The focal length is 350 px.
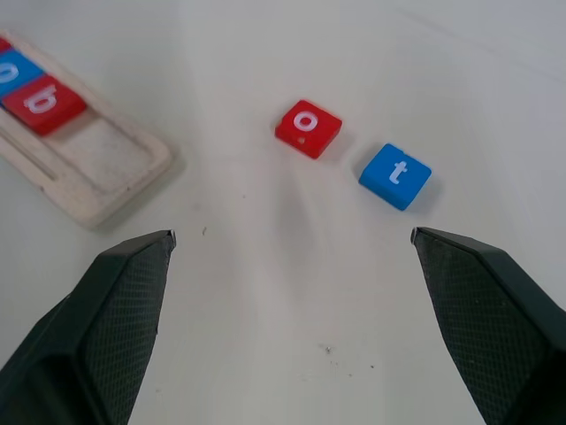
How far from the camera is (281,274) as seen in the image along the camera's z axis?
17.0 centimetres

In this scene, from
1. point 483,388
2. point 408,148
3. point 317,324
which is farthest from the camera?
point 408,148

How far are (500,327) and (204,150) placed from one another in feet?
0.560

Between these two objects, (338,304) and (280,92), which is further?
(280,92)

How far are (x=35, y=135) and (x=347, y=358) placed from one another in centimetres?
20.1

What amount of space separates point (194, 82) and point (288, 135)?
0.245ft

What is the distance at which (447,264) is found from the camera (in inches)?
3.37

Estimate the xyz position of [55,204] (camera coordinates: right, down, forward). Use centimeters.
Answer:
(-11.3, -0.4, 17.6)

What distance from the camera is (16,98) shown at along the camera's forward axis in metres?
0.197

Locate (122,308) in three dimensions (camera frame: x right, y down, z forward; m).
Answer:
(-0.031, 0.019, 0.069)

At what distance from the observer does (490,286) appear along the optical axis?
6.9 centimetres

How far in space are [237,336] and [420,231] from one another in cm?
9.2

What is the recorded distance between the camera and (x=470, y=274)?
7.5 centimetres

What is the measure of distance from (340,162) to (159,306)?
14.4 cm

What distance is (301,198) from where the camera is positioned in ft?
0.631

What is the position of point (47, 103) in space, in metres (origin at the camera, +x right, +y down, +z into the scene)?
(-0.132, -0.062, 0.198)

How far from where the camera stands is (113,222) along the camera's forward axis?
0.173 meters

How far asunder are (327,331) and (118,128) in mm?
158

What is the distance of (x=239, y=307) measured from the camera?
159 mm

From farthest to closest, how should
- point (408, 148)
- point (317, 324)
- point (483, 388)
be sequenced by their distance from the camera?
point (408, 148)
point (317, 324)
point (483, 388)

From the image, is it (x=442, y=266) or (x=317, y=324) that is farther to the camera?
(x=317, y=324)

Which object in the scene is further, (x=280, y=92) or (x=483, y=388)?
(x=280, y=92)

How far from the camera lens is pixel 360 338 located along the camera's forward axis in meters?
0.157
